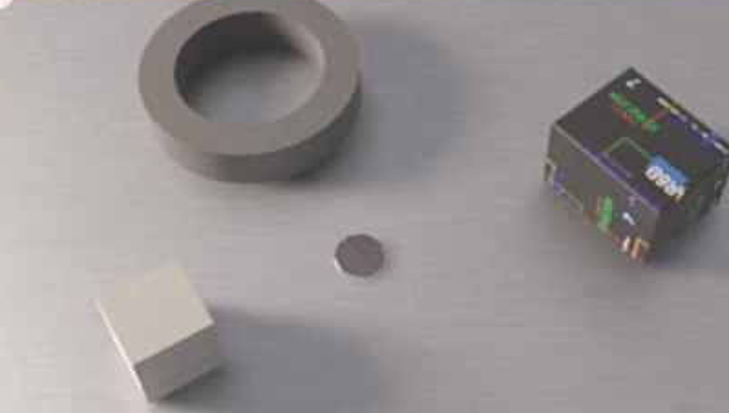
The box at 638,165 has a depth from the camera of 51.7 cm.
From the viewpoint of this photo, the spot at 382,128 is 59.1 cm away.
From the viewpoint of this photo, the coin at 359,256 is 54.6 cm away.
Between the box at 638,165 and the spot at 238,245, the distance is 19.1 cm.
